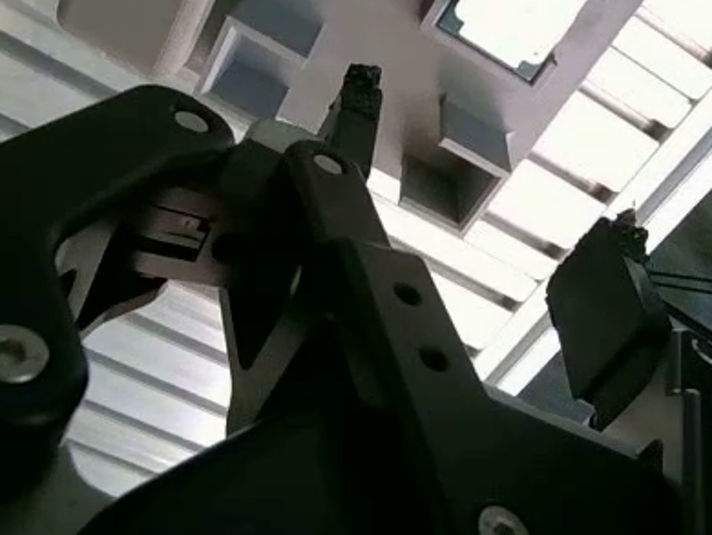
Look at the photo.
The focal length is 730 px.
depth reading for pixel x=342, y=17 = 30.0 centimeters
pixel x=225, y=132 depth value = 10.9 centimeters
deeper object, pixel x=683, y=364 vs pixel x=39, y=318 = pixel x=683, y=364
pixel x=210, y=532 vs pixel x=404, y=55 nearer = pixel x=210, y=532
distance from camera to pixel x=265, y=134 = 12.2 centimeters
spatial distance pixel x=39, y=318 to pixel x=265, y=134 = 6.0 centimeters
